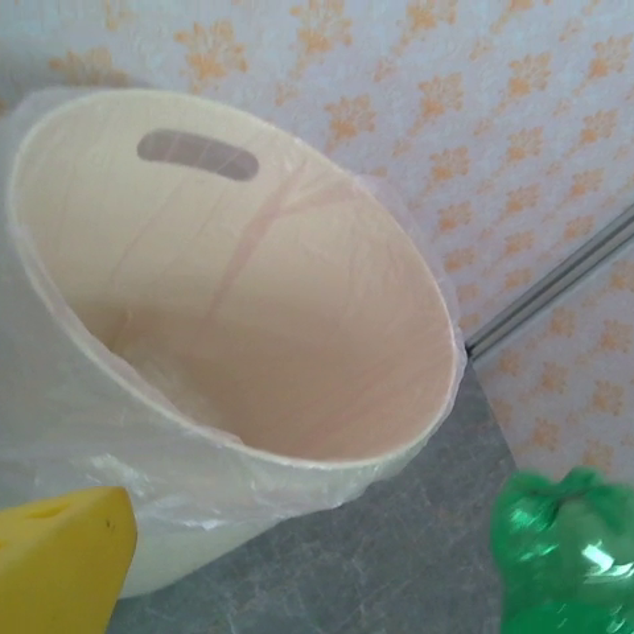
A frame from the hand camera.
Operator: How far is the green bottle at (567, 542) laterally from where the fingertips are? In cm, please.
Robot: The off-center distance of the green bottle at (567, 542) from the gripper centerline is 7 centimeters right.
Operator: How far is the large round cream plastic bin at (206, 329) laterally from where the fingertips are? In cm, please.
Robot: The off-center distance of the large round cream plastic bin at (206, 329) from the gripper centerline is 17 centimeters left.
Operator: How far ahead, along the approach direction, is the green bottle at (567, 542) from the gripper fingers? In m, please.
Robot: Along where the gripper points, the separation between its tips and the green bottle at (567, 542) is 0.06 meters.
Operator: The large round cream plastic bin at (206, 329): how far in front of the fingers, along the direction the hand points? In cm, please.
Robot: In the pointing direction, the distance still to close between the jaws and the large round cream plastic bin at (206, 329) is 37 centimeters.
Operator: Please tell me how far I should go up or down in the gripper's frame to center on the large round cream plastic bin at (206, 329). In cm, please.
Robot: The gripper's vertical error to the large round cream plastic bin at (206, 329), expressed in its own frame, is 15 centimeters down.
